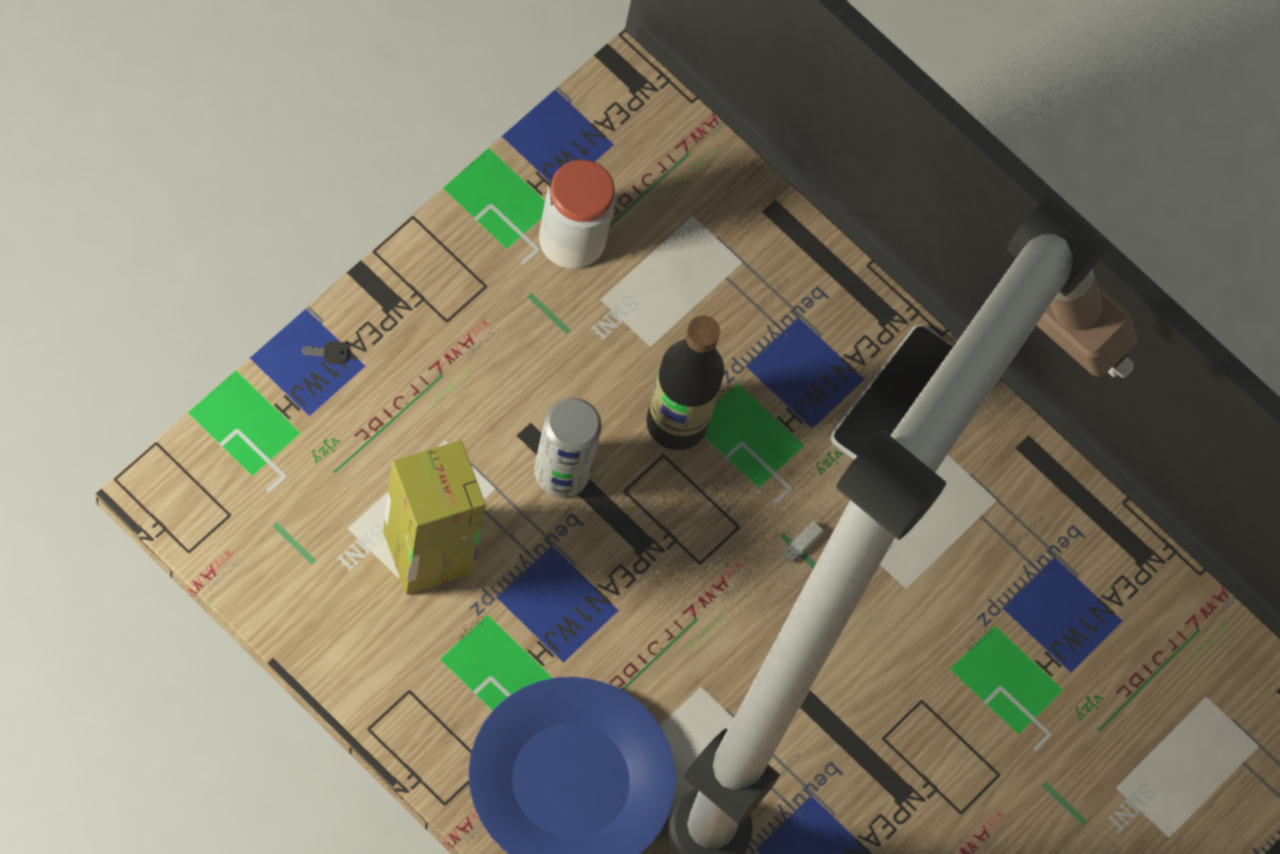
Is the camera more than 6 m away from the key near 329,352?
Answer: no
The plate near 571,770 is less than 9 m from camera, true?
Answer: yes
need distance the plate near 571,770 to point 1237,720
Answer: 0.64 m
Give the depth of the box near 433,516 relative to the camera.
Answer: 4.01 m
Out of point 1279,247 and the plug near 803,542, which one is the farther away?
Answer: point 1279,247
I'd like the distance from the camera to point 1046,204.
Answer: 3.74 m
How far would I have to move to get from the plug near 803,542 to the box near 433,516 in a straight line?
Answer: 0.41 m
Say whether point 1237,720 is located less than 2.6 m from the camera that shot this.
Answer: no
